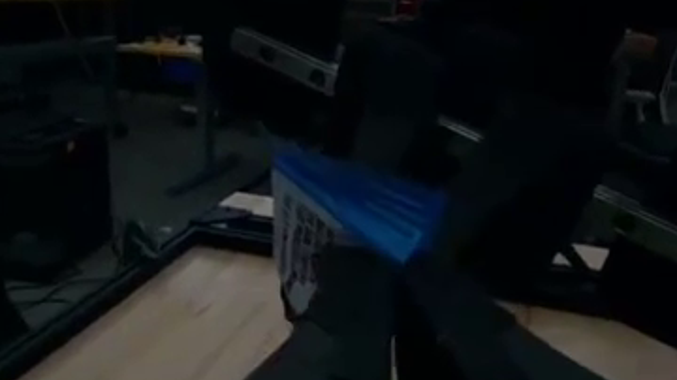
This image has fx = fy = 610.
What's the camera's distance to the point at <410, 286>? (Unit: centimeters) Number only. 8.8
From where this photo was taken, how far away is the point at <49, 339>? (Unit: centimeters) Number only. 53.1
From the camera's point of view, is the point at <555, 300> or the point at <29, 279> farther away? point at <29, 279>
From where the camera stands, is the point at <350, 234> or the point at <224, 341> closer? point at <350, 234>
